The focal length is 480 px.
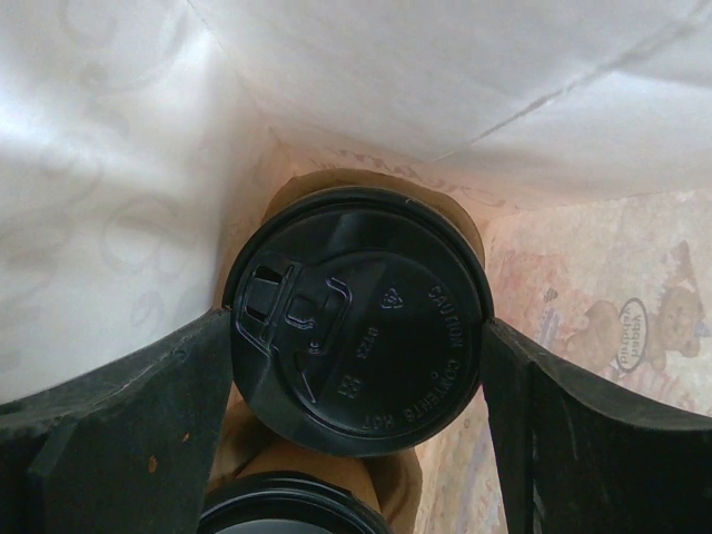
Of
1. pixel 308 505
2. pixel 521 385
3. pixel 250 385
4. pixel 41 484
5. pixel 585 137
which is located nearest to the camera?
pixel 41 484

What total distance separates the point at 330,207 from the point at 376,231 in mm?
15

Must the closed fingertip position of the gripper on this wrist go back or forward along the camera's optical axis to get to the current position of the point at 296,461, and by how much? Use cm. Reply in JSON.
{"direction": "forward", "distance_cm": 2.9}

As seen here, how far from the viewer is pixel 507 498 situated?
0.11 metres

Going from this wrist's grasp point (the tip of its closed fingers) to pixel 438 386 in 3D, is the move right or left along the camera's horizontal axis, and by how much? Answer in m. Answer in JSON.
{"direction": "right", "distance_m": 0.024}

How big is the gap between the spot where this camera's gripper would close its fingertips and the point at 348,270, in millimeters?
20

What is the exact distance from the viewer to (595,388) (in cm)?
8.5

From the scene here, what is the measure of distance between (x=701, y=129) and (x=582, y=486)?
0.09 metres

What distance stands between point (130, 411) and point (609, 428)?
79mm

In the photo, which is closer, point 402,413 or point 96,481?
point 96,481

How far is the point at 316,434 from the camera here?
0.479 feet

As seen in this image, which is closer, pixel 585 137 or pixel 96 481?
pixel 96 481

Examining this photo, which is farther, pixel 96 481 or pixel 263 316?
pixel 263 316

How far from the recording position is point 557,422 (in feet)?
0.26

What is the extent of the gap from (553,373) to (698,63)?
69 millimetres

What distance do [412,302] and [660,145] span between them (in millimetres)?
75

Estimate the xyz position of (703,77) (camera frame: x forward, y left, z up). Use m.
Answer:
(0.094, -0.071, 0.039)

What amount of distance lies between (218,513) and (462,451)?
0.10 m

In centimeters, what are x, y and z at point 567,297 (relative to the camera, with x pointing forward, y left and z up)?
(15.9, -7.2, -1.0)

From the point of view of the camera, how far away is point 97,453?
0.08 meters

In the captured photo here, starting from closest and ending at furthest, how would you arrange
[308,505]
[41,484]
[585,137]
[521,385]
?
[41,484] < [521,385] < [585,137] < [308,505]

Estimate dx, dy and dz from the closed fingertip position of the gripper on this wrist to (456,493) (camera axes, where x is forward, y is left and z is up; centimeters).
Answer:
(4.7, -4.2, -7.7)

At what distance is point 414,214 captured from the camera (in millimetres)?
132

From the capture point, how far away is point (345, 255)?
5.36 inches

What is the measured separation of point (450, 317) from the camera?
0.443 feet

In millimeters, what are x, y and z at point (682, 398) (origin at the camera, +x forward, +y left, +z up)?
(119, -84, -34)

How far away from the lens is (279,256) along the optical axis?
0.14 meters
